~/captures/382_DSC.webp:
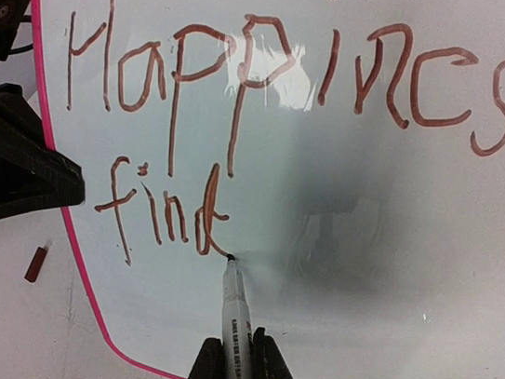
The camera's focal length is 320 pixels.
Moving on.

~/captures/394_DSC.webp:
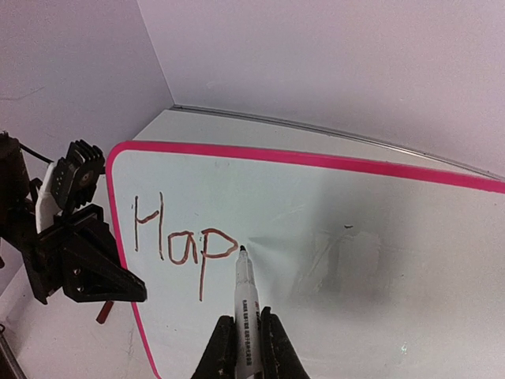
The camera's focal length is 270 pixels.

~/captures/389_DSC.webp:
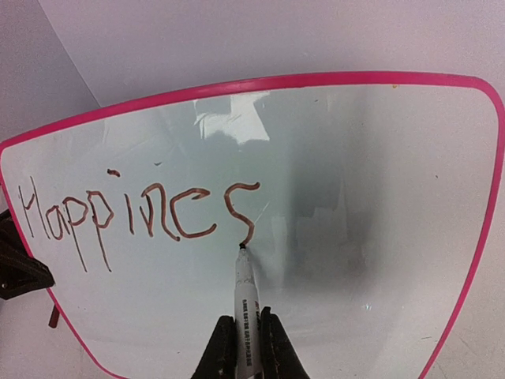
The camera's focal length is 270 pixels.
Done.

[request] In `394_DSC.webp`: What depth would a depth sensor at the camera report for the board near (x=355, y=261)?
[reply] 13.7 centimeters
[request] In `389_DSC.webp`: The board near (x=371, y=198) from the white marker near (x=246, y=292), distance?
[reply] 7.4 centimeters
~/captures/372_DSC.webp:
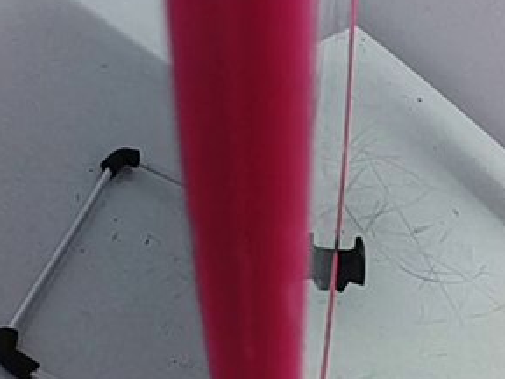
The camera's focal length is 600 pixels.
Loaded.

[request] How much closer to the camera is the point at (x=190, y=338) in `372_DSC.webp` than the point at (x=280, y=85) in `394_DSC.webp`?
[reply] 27.7 centimeters
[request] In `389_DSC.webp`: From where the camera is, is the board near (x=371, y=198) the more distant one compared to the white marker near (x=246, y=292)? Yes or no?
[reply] yes
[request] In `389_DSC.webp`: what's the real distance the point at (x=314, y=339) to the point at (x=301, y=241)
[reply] 8.3 centimeters
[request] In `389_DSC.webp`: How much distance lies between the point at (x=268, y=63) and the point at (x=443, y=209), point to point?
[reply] 46.9 centimeters
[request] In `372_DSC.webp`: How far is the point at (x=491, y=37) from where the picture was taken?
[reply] 67.8 centimeters
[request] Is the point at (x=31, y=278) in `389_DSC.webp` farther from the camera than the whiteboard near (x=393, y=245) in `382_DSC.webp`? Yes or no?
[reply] yes
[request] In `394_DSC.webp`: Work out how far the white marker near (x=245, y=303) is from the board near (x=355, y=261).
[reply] 7.2 centimeters
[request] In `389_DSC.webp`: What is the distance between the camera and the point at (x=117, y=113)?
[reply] 12.7 centimeters
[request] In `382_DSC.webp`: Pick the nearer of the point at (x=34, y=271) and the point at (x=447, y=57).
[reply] the point at (x=447, y=57)
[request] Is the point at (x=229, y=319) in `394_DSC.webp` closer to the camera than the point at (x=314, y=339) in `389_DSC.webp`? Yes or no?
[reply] yes
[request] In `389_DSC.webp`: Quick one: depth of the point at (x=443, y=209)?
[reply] 11.8 centimeters
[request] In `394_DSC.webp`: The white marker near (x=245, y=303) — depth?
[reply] 9.7 centimeters
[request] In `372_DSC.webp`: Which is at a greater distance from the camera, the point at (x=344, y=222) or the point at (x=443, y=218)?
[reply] the point at (x=443, y=218)
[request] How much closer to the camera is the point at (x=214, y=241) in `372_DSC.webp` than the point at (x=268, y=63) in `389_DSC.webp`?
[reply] 46.2 centimeters
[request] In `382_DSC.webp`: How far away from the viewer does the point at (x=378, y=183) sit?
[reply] 11.3 centimeters
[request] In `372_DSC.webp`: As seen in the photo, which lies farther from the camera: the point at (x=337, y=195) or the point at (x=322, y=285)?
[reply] the point at (x=337, y=195)
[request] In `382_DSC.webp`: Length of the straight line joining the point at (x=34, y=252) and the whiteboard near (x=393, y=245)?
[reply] 37.2 centimeters
